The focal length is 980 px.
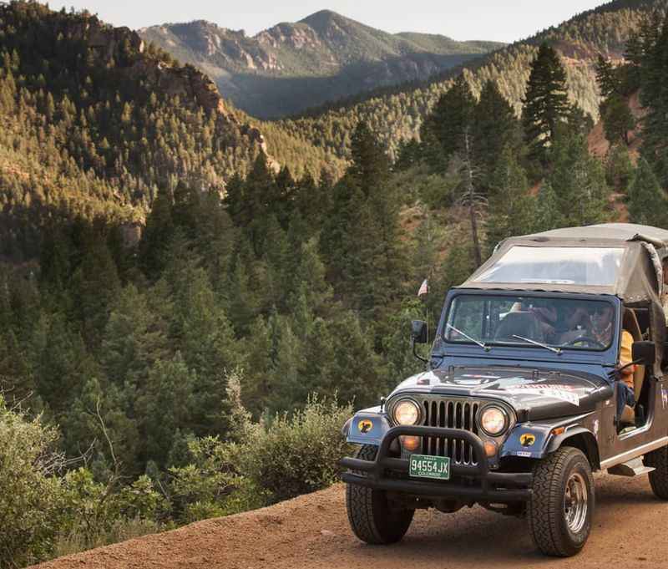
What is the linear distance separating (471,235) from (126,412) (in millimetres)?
28467

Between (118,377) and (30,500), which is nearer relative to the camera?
(30,500)

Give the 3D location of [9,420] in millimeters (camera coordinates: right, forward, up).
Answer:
(-3255, 9875, -1366)

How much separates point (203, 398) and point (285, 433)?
1866 inches

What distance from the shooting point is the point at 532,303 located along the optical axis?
372 inches

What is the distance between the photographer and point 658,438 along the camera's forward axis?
32.3ft

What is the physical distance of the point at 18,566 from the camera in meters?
9.51

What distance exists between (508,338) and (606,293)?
101cm

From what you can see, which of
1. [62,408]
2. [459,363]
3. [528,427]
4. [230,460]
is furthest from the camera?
[62,408]

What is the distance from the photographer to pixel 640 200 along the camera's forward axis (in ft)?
175

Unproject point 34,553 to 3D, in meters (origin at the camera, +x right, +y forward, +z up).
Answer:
(-3.00, 9.87, -2.70)

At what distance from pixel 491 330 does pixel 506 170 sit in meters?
59.6

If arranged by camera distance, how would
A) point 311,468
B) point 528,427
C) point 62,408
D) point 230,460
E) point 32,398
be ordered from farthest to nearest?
point 62,408
point 32,398
point 230,460
point 311,468
point 528,427

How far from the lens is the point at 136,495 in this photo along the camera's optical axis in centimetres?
1398

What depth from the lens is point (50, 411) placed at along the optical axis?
2598 inches

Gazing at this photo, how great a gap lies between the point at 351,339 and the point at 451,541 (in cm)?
4408

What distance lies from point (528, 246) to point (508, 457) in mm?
3085

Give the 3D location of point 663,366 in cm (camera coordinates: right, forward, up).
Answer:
(331, 988, -82)

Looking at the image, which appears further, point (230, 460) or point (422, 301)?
point (422, 301)

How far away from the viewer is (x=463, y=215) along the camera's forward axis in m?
79.9

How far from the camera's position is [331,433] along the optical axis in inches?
542

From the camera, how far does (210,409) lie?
199 feet

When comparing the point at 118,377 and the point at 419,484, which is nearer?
the point at 419,484
